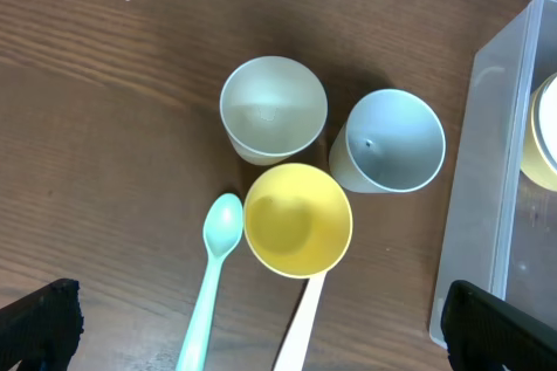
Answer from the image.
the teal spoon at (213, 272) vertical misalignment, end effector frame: 14.9cm down.
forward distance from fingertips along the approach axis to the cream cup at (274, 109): 25.6cm.
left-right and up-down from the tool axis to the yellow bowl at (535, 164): 24.3cm to the right, 7.0cm down.
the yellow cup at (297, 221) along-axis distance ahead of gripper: 21.0cm.
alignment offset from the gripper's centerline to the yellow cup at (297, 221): 3.7cm to the right, 12.0cm down.
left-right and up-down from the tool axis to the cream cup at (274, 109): 1.7cm to the right, 3.1cm down.
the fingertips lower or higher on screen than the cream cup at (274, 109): Lower.
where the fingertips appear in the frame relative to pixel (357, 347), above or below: Above.
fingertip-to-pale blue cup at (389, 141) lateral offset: 12.0cm to the right.
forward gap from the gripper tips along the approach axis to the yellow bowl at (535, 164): 22.5cm.
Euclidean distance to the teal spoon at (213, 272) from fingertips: 23.6cm.
